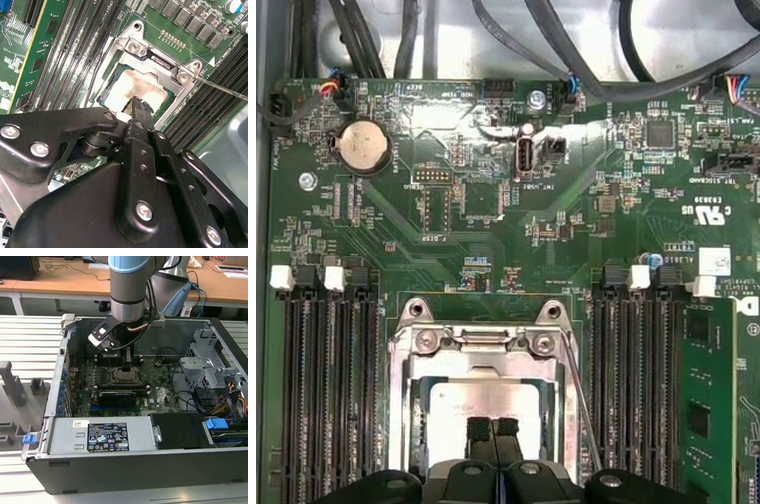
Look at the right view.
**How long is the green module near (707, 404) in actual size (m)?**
0.067 m.

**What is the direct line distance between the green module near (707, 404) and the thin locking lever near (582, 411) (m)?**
0.045 m.

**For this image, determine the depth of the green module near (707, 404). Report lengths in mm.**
165 mm.

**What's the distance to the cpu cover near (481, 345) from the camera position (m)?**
0.182 m.

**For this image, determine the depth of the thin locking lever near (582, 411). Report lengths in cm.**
18.4 cm.

